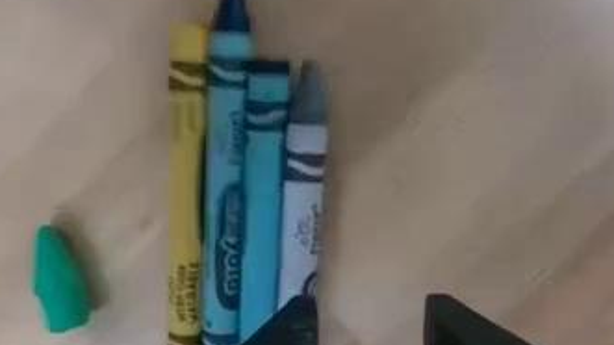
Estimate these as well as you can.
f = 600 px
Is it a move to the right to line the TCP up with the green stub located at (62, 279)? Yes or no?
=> No
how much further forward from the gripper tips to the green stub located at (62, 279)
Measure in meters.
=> 0.024 meters
